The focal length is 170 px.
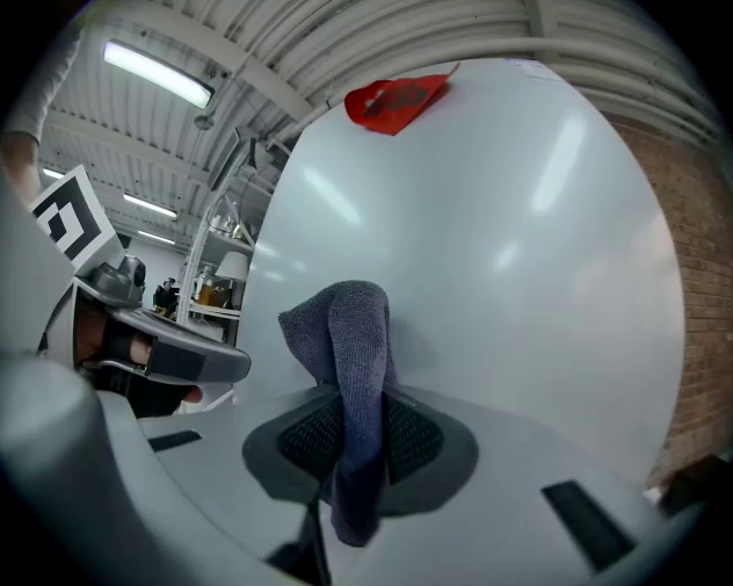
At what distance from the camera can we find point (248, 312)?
244 mm

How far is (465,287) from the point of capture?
0.340 feet

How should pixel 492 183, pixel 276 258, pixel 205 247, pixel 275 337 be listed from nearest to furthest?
pixel 492 183 → pixel 275 337 → pixel 276 258 → pixel 205 247

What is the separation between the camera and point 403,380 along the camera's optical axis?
111 millimetres

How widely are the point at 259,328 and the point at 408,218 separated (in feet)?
0.74

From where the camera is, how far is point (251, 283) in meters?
0.26

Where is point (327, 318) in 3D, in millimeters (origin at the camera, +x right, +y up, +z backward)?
(-23, -15, -103)

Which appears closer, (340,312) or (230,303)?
(340,312)

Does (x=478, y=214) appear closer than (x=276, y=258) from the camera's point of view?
Yes

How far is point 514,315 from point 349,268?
0.418 ft

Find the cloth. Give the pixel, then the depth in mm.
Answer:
(350, 378), 84 mm

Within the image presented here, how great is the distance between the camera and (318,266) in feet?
0.58

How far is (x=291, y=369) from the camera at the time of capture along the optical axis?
0.17 meters

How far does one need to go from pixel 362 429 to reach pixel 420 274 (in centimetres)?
10.3

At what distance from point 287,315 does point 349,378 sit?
0.187 ft

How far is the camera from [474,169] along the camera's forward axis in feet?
0.37

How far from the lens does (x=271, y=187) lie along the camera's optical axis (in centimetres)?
104.5

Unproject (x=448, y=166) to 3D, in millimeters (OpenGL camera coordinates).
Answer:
(70, 108, -125)
